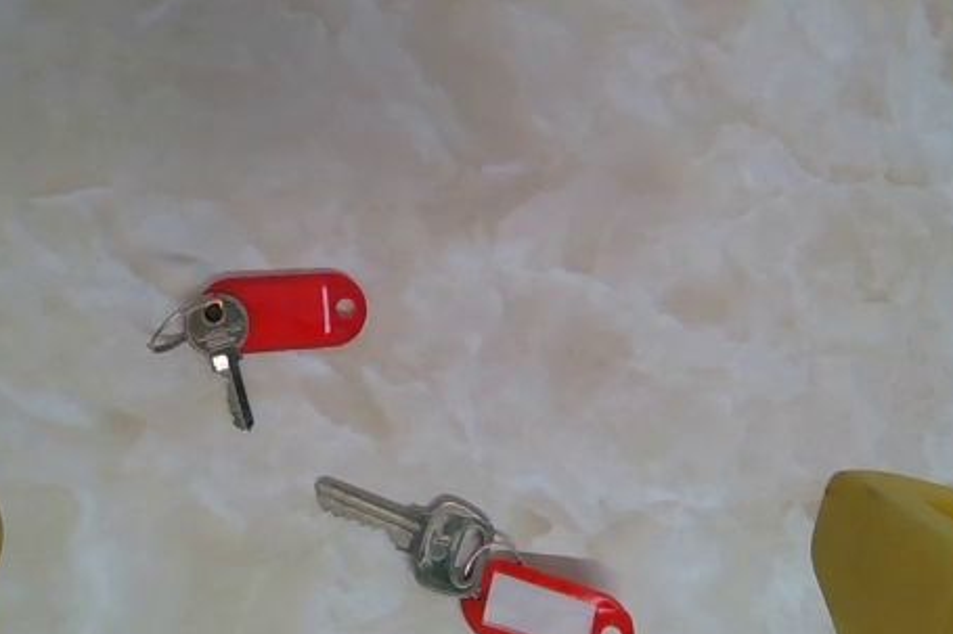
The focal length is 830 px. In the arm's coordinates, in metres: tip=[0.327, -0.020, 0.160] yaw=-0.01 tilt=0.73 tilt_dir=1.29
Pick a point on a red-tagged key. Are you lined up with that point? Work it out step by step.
Red-tagged key: pixel (562, 622)
Going straight down, the gripper lands at: (288, 447)
Offset right in the image ≈ 0.077 m
Offset up in the image ≈ -0.047 m
Image right, in the arm's axes = (cos(yaw), sin(yaw)) = (cos(-0.01), sin(-0.01)) = (1.000, -0.010)
Image up, in the arm's axes = (-sin(yaw), cos(yaw)) = (0.010, 1.000)
Move = offset right × image right + offset up × image up = 0.077 × (1.000, -0.010) + (-0.047) × (0.010, 1.000) = (0.077, -0.048) m
New position = tip + move = (0.327, -0.020) + (0.077, -0.048) = (0.404, -0.068) m
Distance to move = √(0.077² + (-0.048)²) = 0.091 m
Lined up (within 0.02 m)? 0.091 ≥ 0.02, so no
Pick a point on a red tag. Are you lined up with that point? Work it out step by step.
Red tag: pixel (311, 308)
Going straight down, the gripper lands at: (288, 447)
Offset right in the image ≈ 0.005 m
Offset up in the image ≈ 0.040 m
Image right, in the arm's axes = (cos(yaw), sin(yaw)) = (cos(-0.01), sin(-0.01)) = (1.000, -0.010)
Image up, in the arm's axes = (-sin(yaw), cos(yaw)) = (0.010, 1.000)
Move = offset right × image right + offset up × image up = 0.005 × (1.000, -0.010) + 0.040 × (0.010, 1.000) = (0.005, 0.040) m
New position = tip + move = (0.327, -0.020) + (0.005, 0.040) = (0.332, 0.020) m
Distance to move = √(0.005² + 0.040²) = 0.040 m
Lined up (within 0.02 m)? 0.040 ≥ 0.02, so no
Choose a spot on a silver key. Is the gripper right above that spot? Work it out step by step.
Silver key: pixel (445, 532)
Going straight down, the gripper lands at: (288, 447)
Offset right in the image ≈ 0.045 m
Offset up in the image ≈ -0.024 m
Image right, in the arm's axes = (cos(yaw), sin(yaw)) = (cos(-0.01), sin(-0.01)) = (1.000, -0.010)
Image up, in the arm's axes = (-sin(yaw), cos(yaw)) = (0.010, 1.000)
Move = offset right × image right + offset up × image up = 0.045 × (1.000, -0.010) + (-0.024) × (0.010, 1.000) = (0.045, -0.024) m
New position = tip + move = (0.327, -0.020) + (0.045, -0.024) = (0.372, -0.044) m
Distance to move = √(0.045² + (-0.024)²) = 0.051 m
Lined up (within 0.02 m)? 0.051 ≥ 0.02, so no
